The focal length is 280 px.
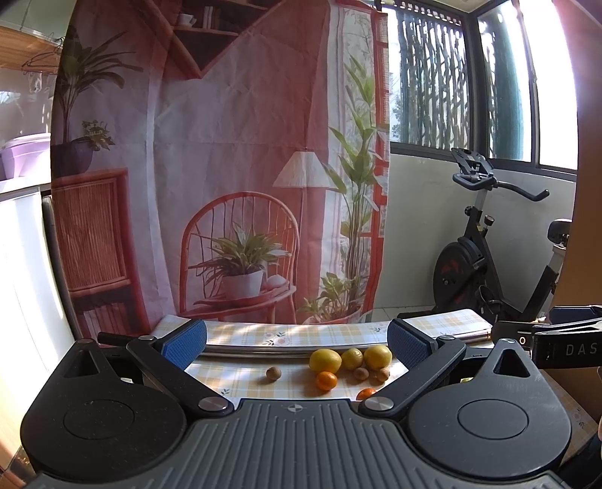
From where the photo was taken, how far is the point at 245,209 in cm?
81.3

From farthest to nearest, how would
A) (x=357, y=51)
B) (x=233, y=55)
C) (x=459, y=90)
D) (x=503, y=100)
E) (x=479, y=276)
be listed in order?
(x=459, y=90) > (x=503, y=100) > (x=479, y=276) > (x=357, y=51) > (x=233, y=55)

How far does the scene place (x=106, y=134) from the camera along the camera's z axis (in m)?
0.52

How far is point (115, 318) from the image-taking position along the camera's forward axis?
2.104 feet

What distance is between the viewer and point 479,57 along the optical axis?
1293mm

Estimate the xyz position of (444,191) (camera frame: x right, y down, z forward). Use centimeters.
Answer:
(93.0, -39.4, 154.9)

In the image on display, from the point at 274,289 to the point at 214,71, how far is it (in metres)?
0.72

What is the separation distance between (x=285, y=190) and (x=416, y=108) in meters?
1.28

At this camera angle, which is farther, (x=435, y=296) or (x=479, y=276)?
(x=435, y=296)

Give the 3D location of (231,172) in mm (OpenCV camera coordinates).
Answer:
(-181, -230, 754)

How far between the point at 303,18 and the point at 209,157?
2.014 feet

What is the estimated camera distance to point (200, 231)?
2.460ft

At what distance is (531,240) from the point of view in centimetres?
106.8

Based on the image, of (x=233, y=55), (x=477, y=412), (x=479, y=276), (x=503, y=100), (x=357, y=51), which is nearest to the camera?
(x=477, y=412)

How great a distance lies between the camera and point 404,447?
45mm

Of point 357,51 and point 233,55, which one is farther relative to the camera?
point 357,51

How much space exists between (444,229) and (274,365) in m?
1.50

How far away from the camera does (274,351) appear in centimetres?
56.2

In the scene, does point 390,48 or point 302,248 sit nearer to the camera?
point 302,248

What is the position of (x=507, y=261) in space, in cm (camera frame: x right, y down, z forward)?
(116.1, 3.9, 122.1)

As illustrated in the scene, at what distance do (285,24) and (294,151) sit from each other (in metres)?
0.46

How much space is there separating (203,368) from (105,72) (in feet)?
2.43

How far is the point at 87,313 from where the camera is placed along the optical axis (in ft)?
1.92
